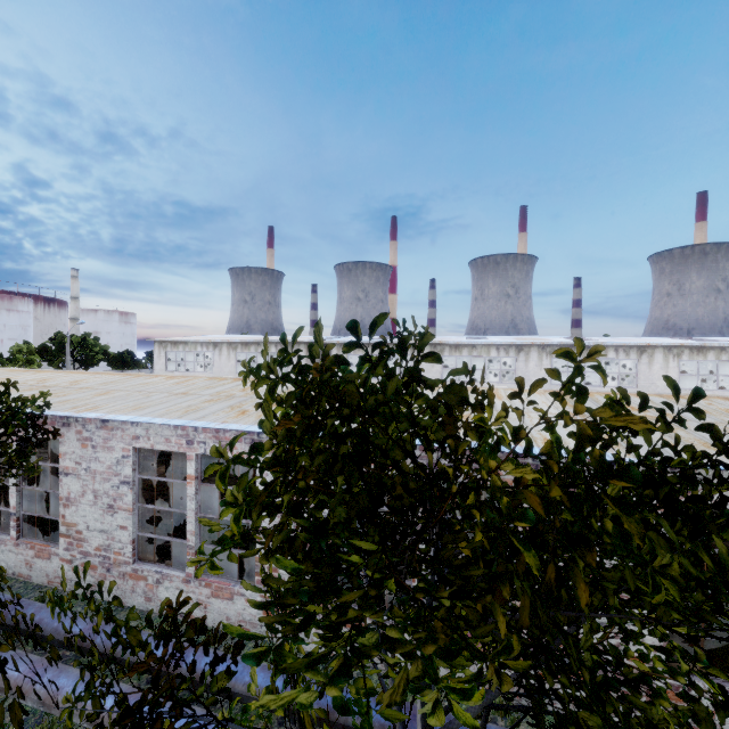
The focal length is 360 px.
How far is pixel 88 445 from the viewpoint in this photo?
32.9 ft

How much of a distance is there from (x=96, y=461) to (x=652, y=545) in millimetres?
12079

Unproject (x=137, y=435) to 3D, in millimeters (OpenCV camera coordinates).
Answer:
(-5962, 1868, 9562)

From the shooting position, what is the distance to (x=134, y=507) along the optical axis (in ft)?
31.9

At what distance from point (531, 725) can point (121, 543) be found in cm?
1048

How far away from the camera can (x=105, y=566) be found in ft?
32.6

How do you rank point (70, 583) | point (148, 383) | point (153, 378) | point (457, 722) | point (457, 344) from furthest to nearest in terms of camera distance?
point (457, 344) > point (153, 378) > point (148, 383) > point (70, 583) > point (457, 722)

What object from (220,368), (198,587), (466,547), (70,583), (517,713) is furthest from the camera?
(220,368)

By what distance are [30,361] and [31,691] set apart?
202 ft

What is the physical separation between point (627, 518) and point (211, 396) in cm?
1215

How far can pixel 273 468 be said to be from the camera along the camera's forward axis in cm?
181

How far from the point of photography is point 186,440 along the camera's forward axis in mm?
9156

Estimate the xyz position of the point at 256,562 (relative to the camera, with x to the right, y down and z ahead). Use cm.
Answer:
(-256, 471, 868)

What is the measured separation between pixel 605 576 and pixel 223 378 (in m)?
15.2

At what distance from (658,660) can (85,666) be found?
15.0ft

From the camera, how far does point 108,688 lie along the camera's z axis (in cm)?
294

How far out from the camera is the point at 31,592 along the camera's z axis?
33.4 feet

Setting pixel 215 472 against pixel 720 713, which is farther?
pixel 215 472

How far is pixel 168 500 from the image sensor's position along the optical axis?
16484 mm

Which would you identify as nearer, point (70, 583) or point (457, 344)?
point (70, 583)

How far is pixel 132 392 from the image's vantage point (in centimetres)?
1280

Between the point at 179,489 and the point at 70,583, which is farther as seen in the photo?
the point at 179,489

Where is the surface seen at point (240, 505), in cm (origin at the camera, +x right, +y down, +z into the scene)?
(-85, 96, 250)
